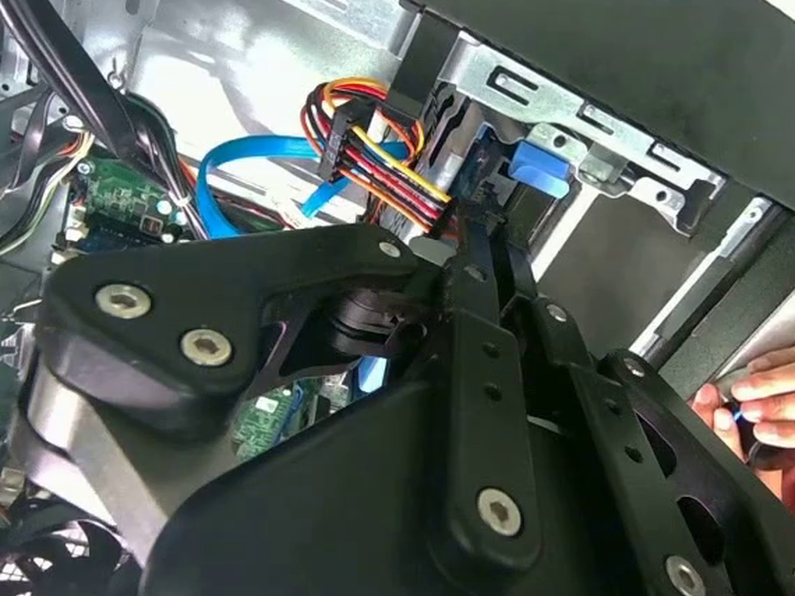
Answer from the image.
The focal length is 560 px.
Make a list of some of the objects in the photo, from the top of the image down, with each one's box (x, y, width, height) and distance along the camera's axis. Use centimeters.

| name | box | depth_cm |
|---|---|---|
| multicolored power cable | [301, 78, 149, 154] | 15.5 |
| green circuit board | [80, 158, 103, 79] | 29.6 |
| green circuit board | [232, 378, 93, 83] | 38.9 |

